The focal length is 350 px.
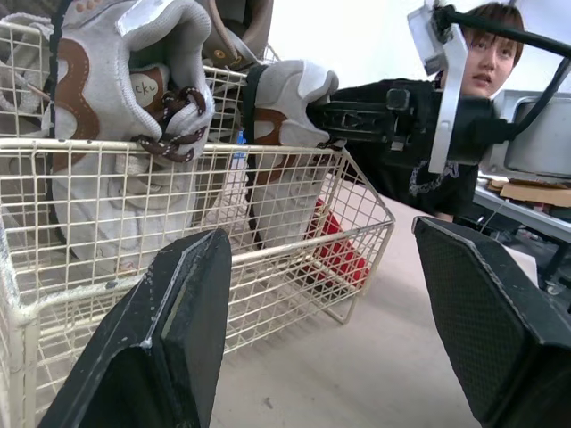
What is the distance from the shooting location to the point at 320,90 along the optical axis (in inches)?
9.77

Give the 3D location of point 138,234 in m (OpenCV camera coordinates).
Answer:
(-0.091, 0.011, 0.214)

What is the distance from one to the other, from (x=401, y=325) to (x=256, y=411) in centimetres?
17.1

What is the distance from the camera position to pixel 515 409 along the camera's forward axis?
0.061 meters

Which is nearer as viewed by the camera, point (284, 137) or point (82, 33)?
point (82, 33)

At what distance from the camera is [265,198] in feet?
0.984

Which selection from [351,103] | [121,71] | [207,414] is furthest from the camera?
[351,103]

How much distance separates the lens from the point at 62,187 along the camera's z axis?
0.181m

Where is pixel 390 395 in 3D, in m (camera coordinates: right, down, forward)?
(0.070, 0.124, 0.245)

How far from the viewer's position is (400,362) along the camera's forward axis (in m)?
0.280

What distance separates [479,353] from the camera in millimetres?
67

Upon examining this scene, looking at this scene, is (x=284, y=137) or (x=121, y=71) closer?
(x=121, y=71)

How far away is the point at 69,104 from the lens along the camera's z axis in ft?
0.552

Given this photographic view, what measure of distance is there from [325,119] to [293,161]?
40 millimetres

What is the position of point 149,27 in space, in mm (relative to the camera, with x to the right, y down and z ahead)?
(-63, -85, 157)

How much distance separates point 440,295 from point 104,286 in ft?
0.421

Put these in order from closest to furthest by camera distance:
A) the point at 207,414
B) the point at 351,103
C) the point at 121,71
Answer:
the point at 207,414 < the point at 121,71 < the point at 351,103

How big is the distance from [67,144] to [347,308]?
0.260 meters

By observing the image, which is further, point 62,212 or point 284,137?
point 284,137

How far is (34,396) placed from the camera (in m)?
0.140

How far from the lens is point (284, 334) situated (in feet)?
0.910

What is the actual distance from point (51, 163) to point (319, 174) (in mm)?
192

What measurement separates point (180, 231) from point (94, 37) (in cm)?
11.9
